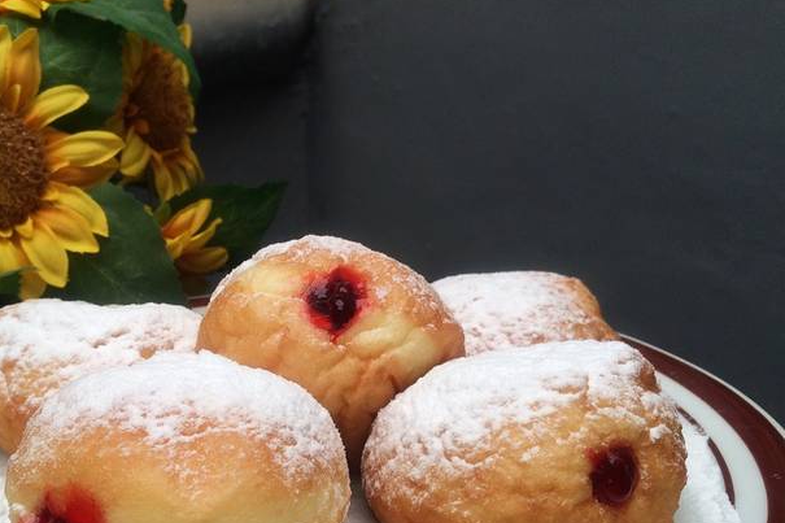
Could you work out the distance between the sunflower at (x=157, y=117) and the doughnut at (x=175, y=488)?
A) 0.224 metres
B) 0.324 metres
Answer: A
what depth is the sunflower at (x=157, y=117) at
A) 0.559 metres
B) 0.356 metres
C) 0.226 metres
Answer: A
